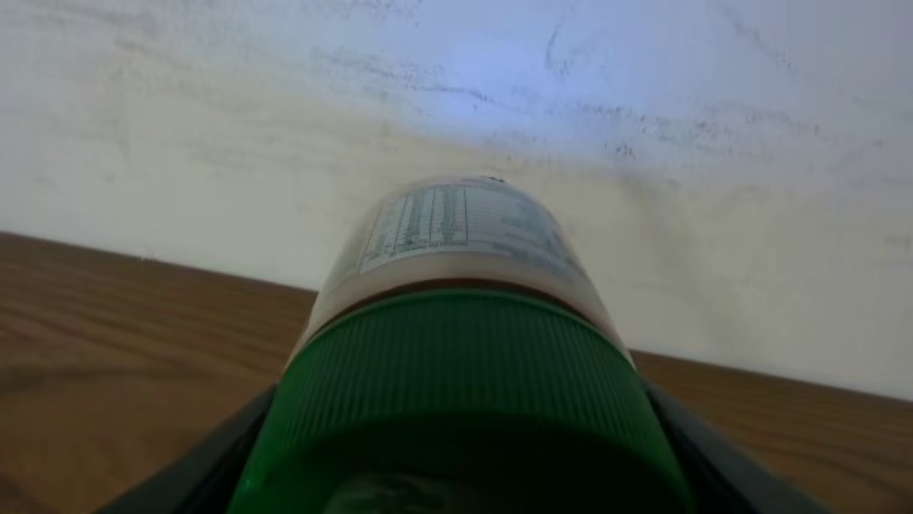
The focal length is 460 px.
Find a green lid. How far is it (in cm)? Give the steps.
Location: (464, 386)
Opposite edges: (459, 290), (460, 481)
Apparent span = sqrt((460 - 459)**2 + (481 - 290)**2) = 191 px
Physical span ~ 2.4 cm
Depth = focal length * physical span / apparent span = 460 * 2.4 / 191 = 5.8 cm
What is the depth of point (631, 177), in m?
0.206
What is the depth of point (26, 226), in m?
0.274
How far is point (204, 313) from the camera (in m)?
0.257
